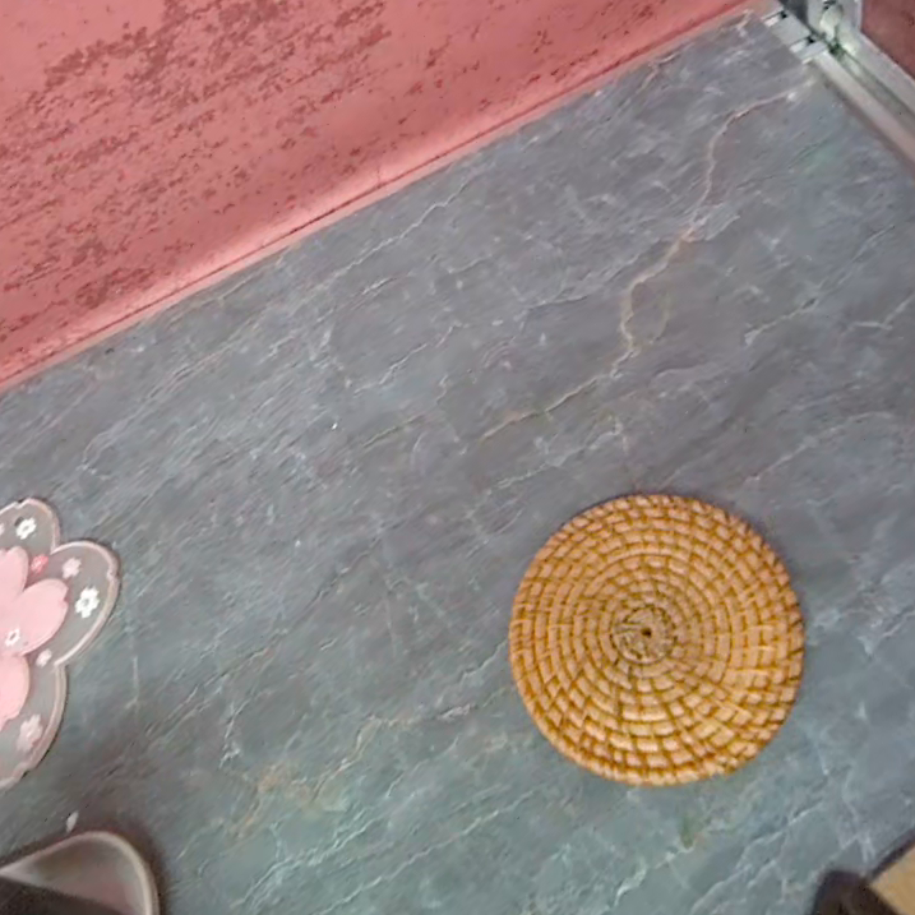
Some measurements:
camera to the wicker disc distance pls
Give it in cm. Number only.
32.0
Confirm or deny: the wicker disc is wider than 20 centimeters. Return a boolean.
False
